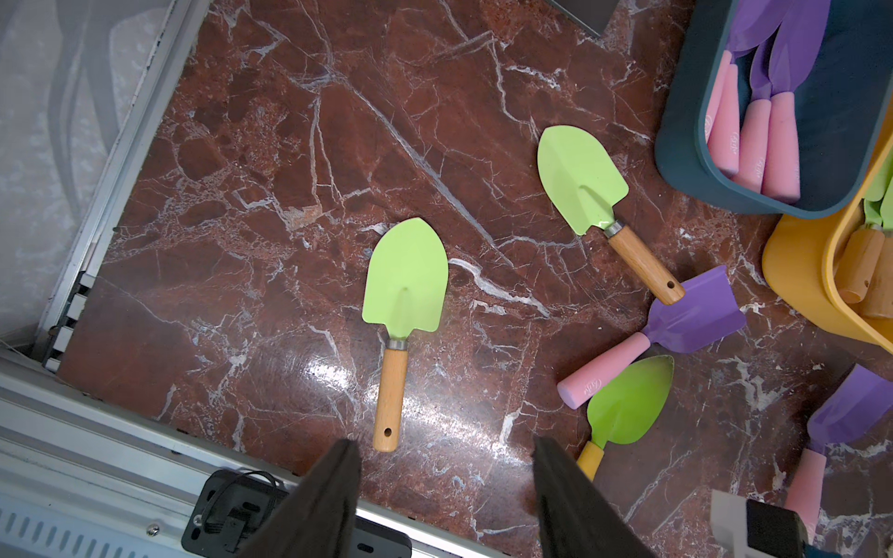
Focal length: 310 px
Query: If the photo is flipped horizontally, on which side of the purple shovel at (705, 316) would the wooden-handled green shovel at (407, 264) appear: left or right?
Result: right
Query: Suppose someone exchanges the positions of the purple shovel at (705, 316) and the wooden-handled green shovel at (407, 264); where would the wooden-handled green shovel at (407, 264) sit relative to the purple shovel at (705, 316) in the photo, left or right?
Result: right
